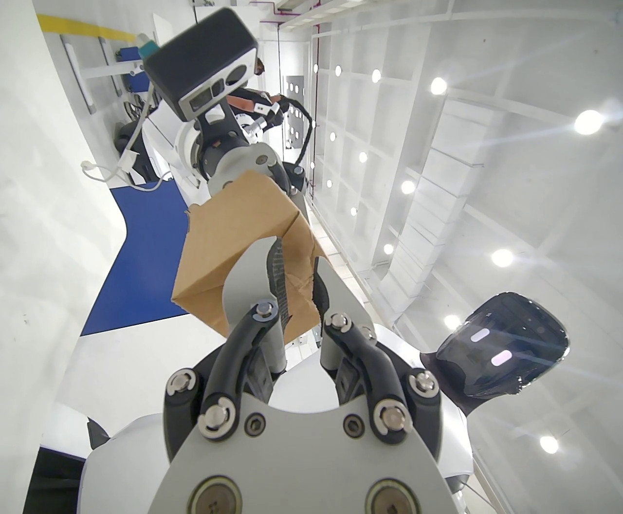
Give me the depth of pixel (334,363).
Options: 9.1 centimetres | 4.3 centimetres
9.1 centimetres
What is the depth value of pixel (199,30)?
Options: 13.0 centimetres | 24.3 centimetres
13.0 centimetres
Of the two, pixel (91,62) and pixel (172,405), which is closest to the camera?
Options: pixel (172,405) | pixel (91,62)
pixel (172,405)
